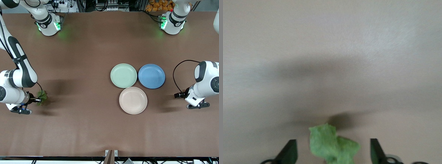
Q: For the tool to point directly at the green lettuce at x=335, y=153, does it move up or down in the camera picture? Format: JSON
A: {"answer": "down"}
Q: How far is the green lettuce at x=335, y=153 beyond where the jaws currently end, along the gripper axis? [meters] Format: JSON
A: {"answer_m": 0.058}
